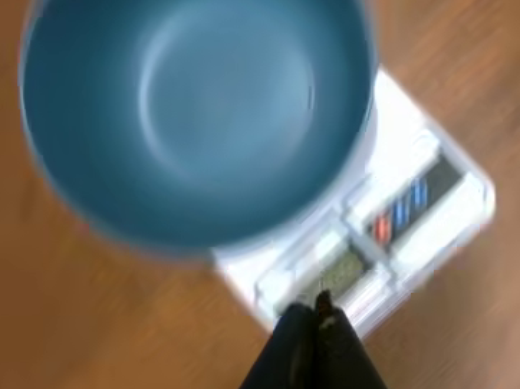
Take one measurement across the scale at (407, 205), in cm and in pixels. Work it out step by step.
Physical size ≈ 15.5 cm
Edge pixels: (261, 320), (445, 135)
Size in pixels = √((445 − 261)² + (320 − 135)²) = 261 px
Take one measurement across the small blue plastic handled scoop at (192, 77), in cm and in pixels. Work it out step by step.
Physical size ≈ 16.4 cm
Edge pixels: (28, 135), (363, 18)
Size in pixels = √((363 − 28)² + (135 − 18)²) = 355 px
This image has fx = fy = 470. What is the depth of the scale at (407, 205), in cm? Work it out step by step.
Depth = focal length × physical size / size in pixels = 470 × 15.5 / 261 = 27.9 cm
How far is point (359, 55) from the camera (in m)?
0.213
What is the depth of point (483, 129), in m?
0.288
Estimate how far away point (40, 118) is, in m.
0.222
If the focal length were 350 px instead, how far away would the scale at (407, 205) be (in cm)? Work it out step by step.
Depth = focal length × physical size / size in pixels = 350 × 15.5 / 261 = 20.8 cm
